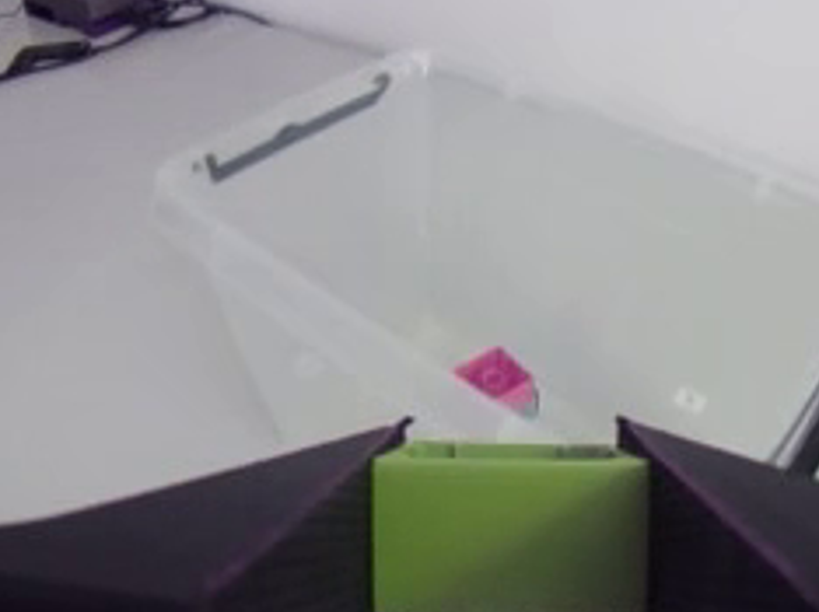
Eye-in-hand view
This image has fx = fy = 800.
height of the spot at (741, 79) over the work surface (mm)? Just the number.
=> 79
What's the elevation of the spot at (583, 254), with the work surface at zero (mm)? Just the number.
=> 96
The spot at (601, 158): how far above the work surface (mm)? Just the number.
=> 153
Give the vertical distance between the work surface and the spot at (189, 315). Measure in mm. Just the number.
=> 0
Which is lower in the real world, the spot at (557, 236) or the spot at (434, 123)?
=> spot at (557, 236)
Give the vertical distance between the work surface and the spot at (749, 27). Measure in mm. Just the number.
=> 128
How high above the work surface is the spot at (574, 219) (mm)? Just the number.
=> 114
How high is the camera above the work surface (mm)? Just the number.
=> 354
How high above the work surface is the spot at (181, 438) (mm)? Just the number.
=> 0
